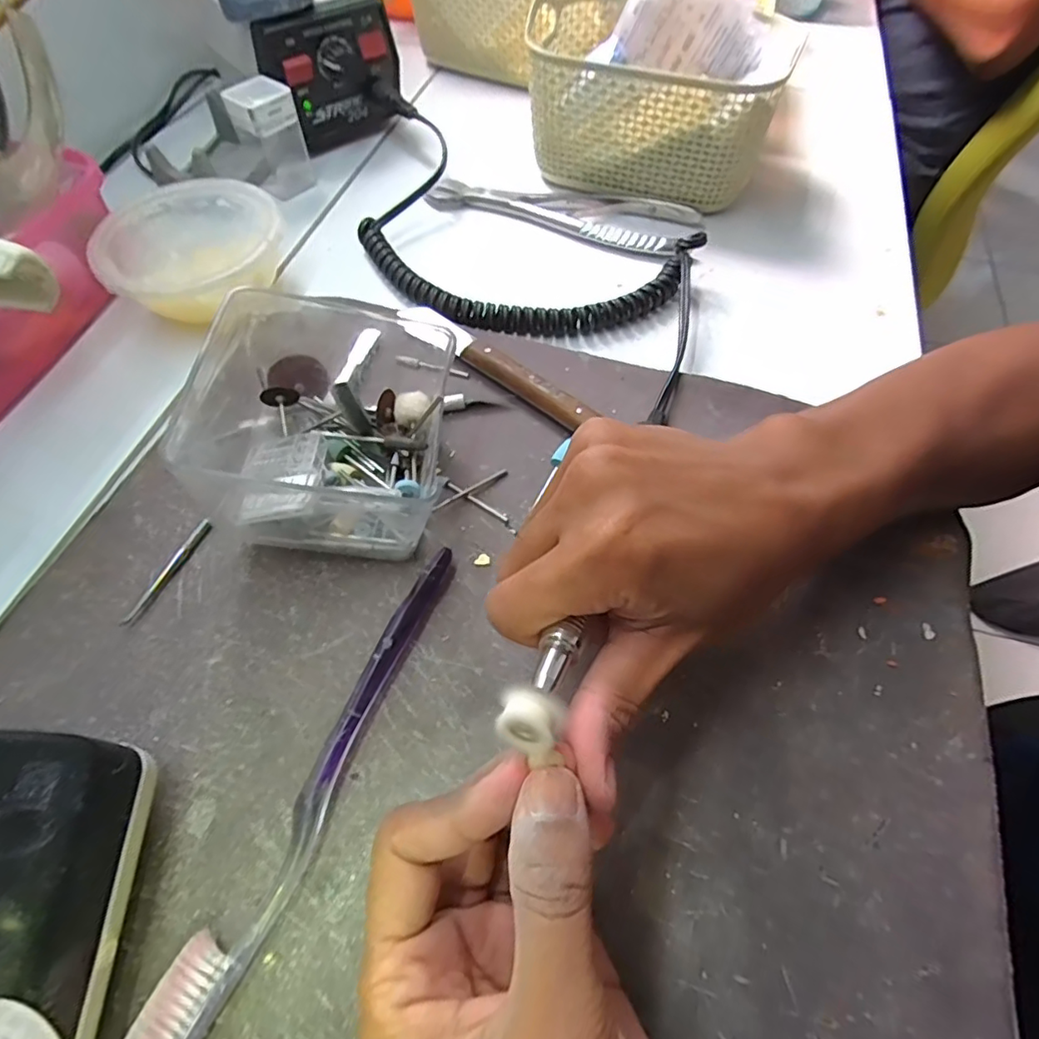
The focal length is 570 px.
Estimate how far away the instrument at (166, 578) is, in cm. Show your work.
Opposite edges: (209, 522), (125, 626)
Actual size ≈ 6.0 cm
Apparent size = √((209 - 125)² + (626 - 522)²) = 134 px
Depth = focal length × actual size / apparent size = 570 × 6.0 / 134 = 25.5 cm
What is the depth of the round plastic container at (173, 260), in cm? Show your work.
Opposite edges: (86, 251), (281, 251)
Actual size ≈ 11.8 cm
Apparent size = 281 - 86 = 195 px
Depth = focal length × actual size / apparent size = 570 × 11.8 / 195 = 34.5 cm
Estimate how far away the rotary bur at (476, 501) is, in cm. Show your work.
Opposite edges: (444, 484), (510, 519)
Actual size ≈ 3.6 cm
Apparent size = √((510 - 444)² + (519 - 484)²) = 75 px
Depth = focal length × actual size / apparent size = 570 × 3.6 / 75 = 27.4 cm
